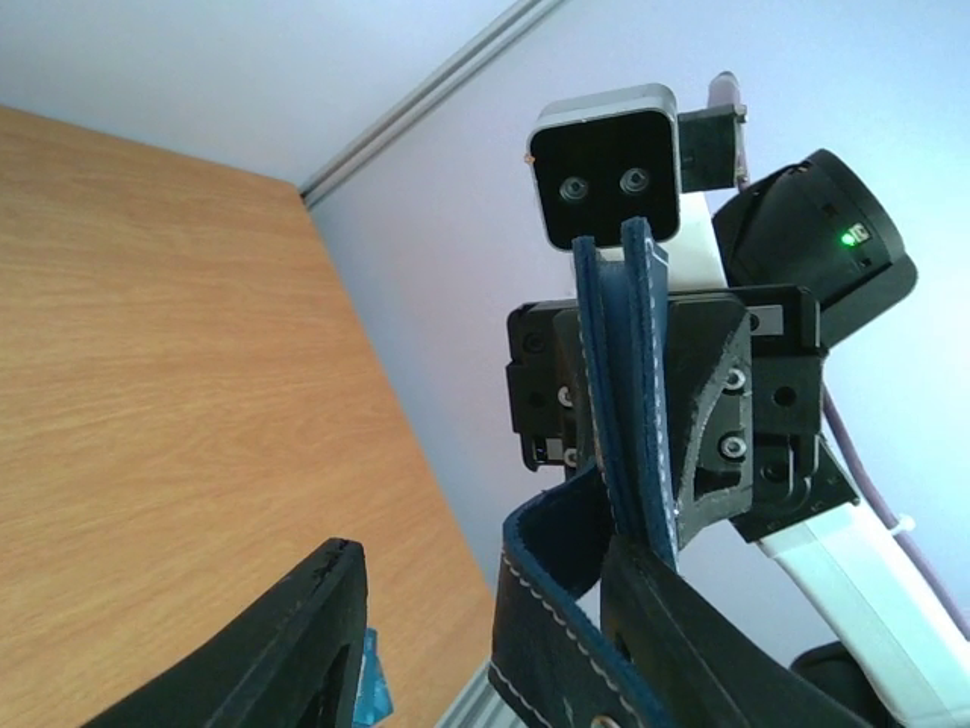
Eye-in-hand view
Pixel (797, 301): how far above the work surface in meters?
Approx. 0.463 m

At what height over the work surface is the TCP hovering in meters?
Approx. 0.396 m

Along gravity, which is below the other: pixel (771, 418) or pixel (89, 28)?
Pixel (89, 28)

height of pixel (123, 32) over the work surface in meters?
Approx. 0.122 m

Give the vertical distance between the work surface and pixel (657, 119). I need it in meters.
Approx. 0.454 m

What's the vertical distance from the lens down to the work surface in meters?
Approx. 0.450 m

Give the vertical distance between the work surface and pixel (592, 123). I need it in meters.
Approx. 0.439 m

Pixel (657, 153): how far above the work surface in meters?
Approx. 0.449 m

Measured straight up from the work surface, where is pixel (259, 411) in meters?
Approx. 0.000 m

